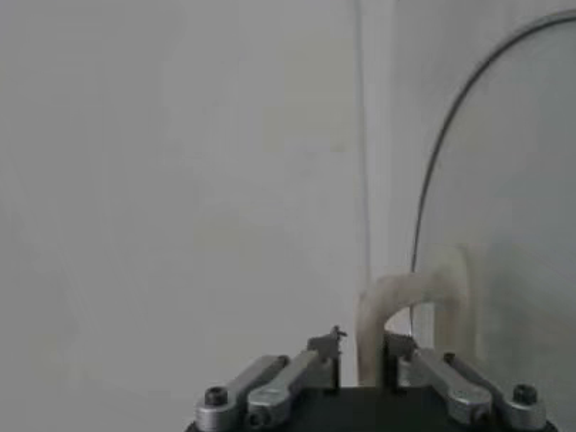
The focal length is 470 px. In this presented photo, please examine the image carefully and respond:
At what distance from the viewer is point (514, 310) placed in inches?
8.62

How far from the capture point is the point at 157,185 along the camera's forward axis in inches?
20.35

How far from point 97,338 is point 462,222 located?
1.274 ft

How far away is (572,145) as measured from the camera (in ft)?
0.570

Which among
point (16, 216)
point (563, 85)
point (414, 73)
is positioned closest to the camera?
point (563, 85)

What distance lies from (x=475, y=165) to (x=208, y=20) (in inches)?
15.51

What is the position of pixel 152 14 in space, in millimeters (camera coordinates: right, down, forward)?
(-147, -221, 543)

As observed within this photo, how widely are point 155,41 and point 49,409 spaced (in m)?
0.400

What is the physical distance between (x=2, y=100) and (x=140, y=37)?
15.5 cm

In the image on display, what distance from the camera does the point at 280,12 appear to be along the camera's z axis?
545 millimetres

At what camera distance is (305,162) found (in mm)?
530

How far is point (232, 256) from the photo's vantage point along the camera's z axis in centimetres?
51.3

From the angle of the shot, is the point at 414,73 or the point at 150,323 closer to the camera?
the point at 414,73

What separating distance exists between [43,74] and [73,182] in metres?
0.120

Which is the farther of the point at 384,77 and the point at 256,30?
the point at 256,30

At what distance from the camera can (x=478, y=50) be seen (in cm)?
25.6

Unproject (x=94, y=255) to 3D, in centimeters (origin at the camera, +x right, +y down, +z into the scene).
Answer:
(-19.8, 4.1, 50.2)

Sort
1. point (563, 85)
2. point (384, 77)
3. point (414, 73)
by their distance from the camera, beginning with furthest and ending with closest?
point (384, 77)
point (414, 73)
point (563, 85)

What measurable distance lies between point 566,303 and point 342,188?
36.1 cm

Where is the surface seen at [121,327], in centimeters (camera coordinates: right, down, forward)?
(-17.0, 11.6, 49.5)

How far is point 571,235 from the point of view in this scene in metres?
0.174

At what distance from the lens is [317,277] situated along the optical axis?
1.690ft

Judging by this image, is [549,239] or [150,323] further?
[150,323]
